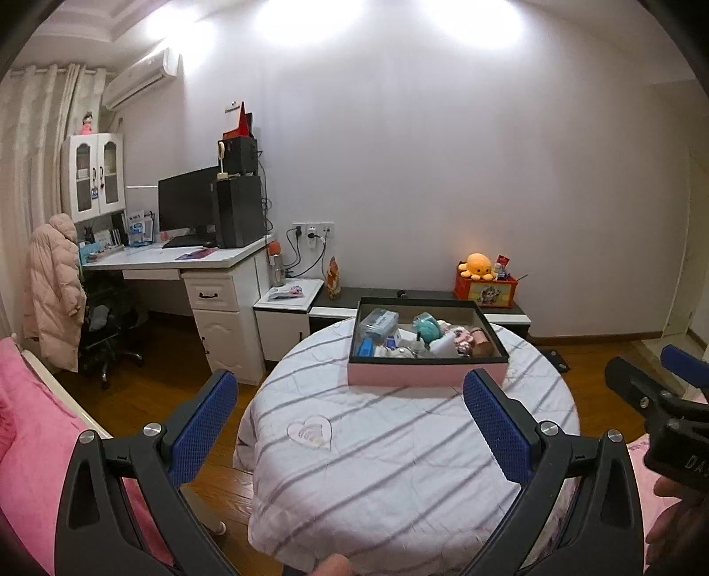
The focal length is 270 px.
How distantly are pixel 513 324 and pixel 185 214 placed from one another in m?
2.00

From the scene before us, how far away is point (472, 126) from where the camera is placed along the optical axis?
1.21 m

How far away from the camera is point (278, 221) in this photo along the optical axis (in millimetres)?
1584

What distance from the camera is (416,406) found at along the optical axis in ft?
1.28

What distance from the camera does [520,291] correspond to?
1.53 m

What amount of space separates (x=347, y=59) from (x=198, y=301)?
1577 millimetres

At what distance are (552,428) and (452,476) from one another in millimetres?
283

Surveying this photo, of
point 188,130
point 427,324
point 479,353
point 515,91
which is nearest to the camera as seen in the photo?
point 479,353

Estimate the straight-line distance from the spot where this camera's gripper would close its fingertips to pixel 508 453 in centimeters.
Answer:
8.5

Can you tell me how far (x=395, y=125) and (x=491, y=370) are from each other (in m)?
1.36

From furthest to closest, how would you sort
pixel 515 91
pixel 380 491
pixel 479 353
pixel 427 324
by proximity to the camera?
pixel 515 91, pixel 427 324, pixel 479 353, pixel 380 491

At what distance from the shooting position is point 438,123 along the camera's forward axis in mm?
1242

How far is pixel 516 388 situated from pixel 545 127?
164.8 centimetres

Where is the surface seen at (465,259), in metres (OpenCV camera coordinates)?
(0.697, -0.191, 1.514)

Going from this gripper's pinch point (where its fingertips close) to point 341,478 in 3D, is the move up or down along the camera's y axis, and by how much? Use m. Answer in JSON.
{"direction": "down", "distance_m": 0.192}

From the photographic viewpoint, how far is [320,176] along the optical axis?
1.45m

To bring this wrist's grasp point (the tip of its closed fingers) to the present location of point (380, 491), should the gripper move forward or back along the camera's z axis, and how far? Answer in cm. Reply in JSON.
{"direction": "forward", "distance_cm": 12.7}

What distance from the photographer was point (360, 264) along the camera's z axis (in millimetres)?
1612

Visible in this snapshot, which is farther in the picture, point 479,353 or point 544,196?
point 544,196

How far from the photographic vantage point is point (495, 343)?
18.16 inches

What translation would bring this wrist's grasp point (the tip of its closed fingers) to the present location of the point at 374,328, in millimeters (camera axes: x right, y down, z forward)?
(55, 40, 420)

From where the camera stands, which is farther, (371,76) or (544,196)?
(544,196)

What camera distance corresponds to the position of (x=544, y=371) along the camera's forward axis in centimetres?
42.2

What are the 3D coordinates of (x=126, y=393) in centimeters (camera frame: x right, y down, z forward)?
(-138.0, 63.3, 120.1)

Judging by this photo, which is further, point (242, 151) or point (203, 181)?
point (203, 181)

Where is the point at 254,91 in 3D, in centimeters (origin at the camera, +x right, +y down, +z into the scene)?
(-57.7, -123.9, 127.6)

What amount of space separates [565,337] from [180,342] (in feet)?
9.64
